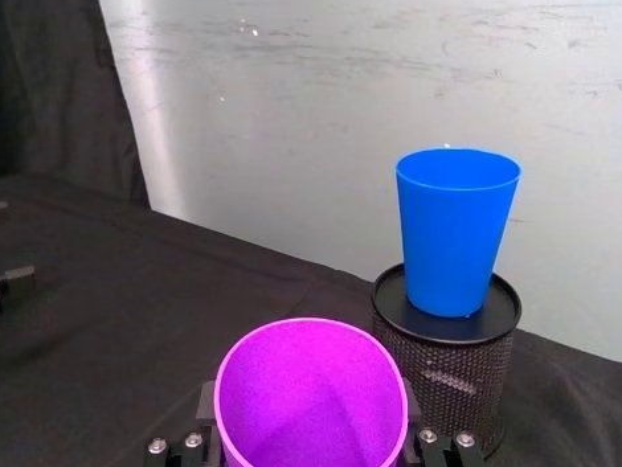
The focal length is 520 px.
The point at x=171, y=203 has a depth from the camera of 43.4 inches.
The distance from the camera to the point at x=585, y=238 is 26.4 inches.
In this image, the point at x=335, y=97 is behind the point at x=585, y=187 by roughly 5.3 inches.
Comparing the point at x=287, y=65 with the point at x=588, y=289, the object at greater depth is the point at x=287, y=65.
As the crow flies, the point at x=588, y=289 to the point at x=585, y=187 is 5.5 inches.
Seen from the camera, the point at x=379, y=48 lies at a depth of 28.1 inches.
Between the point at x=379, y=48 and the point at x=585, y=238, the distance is 14.2 inches.
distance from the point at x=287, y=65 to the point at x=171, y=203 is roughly 17.5 inches
